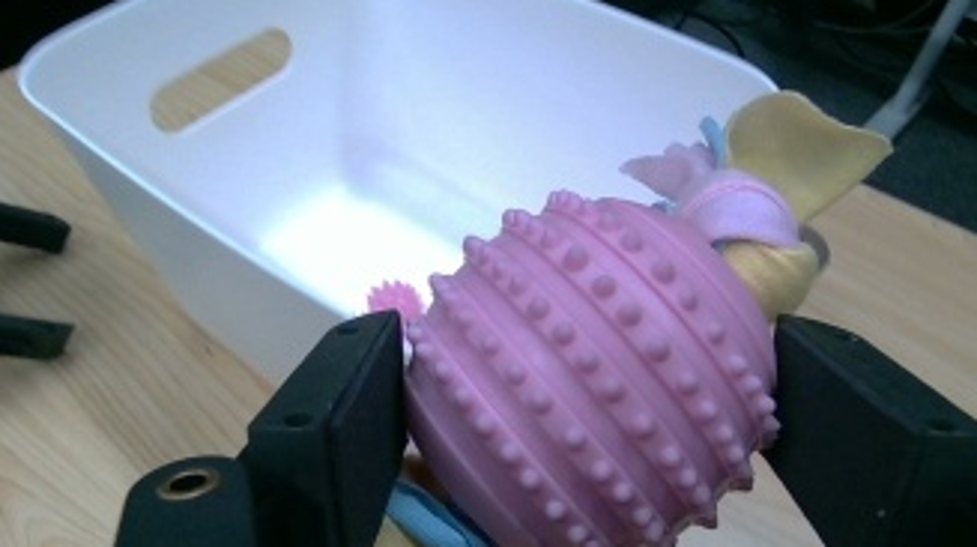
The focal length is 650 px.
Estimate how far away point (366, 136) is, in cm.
39.7
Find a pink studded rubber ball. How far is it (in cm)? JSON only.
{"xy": [593, 372], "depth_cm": 8.2}
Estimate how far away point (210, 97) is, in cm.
47.4
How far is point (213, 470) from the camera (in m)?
0.066
